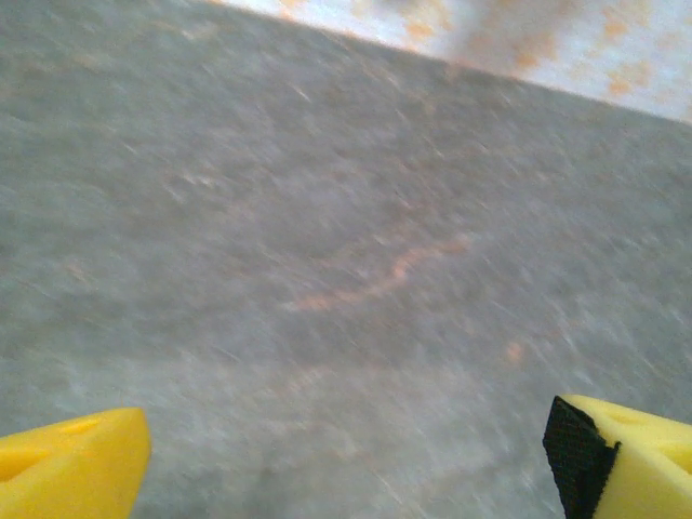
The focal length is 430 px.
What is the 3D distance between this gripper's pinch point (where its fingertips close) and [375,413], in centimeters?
20.3

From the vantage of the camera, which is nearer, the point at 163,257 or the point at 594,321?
the point at 163,257

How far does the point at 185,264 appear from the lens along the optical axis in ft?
0.954

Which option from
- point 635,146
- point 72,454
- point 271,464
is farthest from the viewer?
point 635,146

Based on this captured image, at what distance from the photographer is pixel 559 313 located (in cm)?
37.2

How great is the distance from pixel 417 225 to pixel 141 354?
235 mm

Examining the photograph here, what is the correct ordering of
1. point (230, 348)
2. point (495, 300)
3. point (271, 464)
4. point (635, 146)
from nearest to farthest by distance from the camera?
point (271, 464)
point (230, 348)
point (495, 300)
point (635, 146)

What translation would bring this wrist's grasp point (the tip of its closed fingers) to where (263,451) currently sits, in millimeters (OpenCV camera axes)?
(-48, 80, 160)

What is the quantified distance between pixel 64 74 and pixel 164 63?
0.078 m

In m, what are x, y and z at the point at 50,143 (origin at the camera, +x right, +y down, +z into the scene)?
(-0.208, -0.084, 0.301)

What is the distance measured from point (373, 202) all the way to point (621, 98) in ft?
1.411

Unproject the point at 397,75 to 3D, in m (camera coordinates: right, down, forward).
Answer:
(0.061, -0.199, 0.454)

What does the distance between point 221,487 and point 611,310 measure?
363mm

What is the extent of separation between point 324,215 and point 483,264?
146 millimetres

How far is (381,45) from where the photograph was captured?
470 mm

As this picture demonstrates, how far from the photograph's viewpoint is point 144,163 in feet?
1.036

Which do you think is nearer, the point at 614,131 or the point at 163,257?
the point at 163,257

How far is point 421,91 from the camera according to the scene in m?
0.454

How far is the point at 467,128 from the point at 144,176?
32.1cm

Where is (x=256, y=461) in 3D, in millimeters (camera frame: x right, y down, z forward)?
(-50, 119, 250)

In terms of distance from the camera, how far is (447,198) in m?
0.393

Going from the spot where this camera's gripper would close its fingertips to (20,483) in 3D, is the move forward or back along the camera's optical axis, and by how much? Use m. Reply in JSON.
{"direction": "back", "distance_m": 0.032}

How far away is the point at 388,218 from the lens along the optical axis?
36.1 centimetres

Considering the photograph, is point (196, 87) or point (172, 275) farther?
point (196, 87)

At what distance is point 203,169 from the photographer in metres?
0.329

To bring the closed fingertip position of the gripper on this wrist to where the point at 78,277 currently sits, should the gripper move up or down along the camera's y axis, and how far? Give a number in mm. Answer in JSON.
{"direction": "up", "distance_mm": 24}

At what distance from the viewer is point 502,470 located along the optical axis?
0.958 ft
